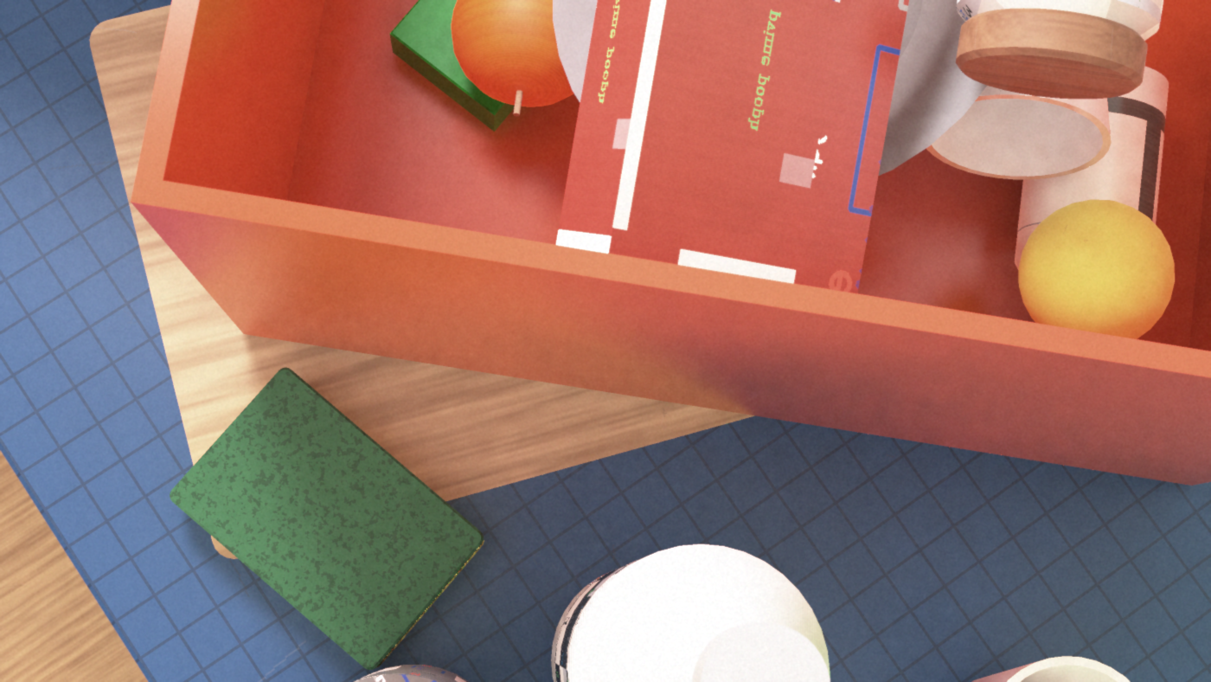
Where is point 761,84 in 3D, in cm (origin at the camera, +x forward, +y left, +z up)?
(52.7, -4.9, 8.1)

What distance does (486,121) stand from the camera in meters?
0.70

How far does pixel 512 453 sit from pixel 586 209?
0.19m

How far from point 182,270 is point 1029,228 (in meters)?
0.35

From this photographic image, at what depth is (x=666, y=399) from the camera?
0.69 metres

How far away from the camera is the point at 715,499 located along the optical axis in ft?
2.27

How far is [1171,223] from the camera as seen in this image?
720 mm

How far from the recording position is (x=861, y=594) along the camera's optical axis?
688mm

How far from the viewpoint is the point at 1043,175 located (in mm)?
670

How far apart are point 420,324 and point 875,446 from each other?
21.1 cm

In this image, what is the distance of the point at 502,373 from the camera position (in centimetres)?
68.7

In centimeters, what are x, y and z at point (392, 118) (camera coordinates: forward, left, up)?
(70.4, 8.9, 9.3)

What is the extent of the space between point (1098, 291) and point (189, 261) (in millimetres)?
320

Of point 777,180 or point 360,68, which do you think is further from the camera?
point 360,68

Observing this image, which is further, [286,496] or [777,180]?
[286,496]

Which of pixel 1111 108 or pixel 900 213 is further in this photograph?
pixel 900 213

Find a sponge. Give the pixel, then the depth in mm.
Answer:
[328,518], 652 mm

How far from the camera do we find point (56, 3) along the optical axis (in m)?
0.71
